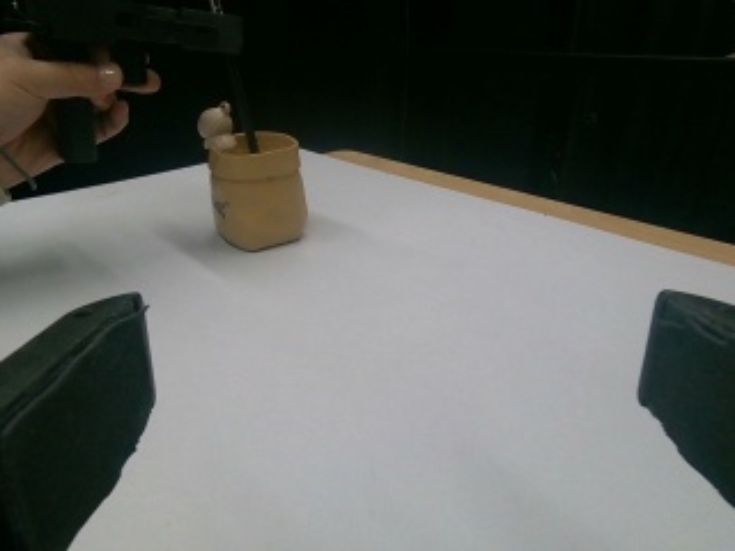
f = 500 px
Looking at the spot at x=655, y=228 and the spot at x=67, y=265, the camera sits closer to the spot at x=67, y=265.
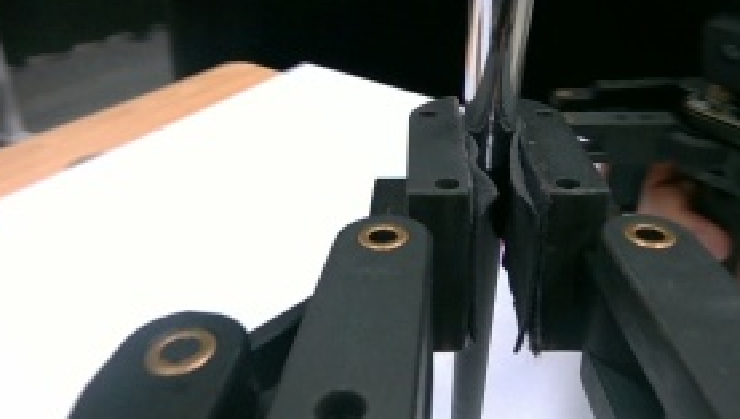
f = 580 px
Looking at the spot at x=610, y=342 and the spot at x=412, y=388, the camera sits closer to the spot at x=412, y=388.
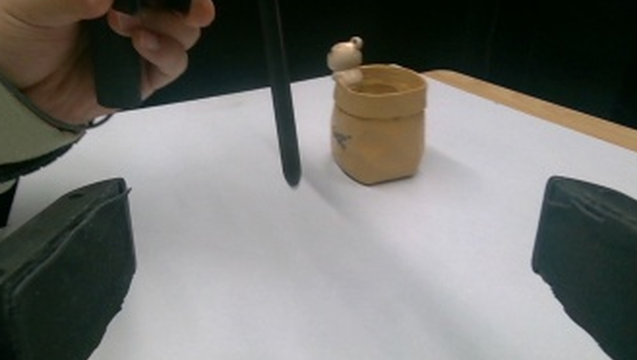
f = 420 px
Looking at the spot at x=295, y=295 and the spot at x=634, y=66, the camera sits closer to the spot at x=295, y=295.
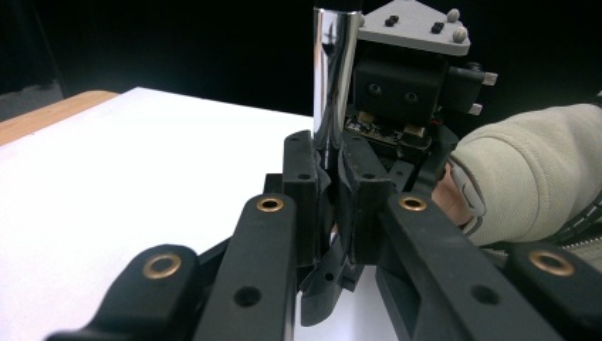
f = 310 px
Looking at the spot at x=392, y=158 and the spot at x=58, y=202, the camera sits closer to the spot at x=392, y=158.
